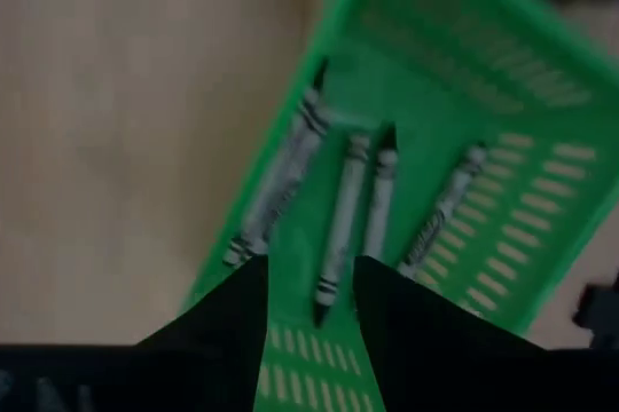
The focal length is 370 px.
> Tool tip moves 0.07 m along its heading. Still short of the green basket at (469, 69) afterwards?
No
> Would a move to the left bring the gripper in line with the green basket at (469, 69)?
No
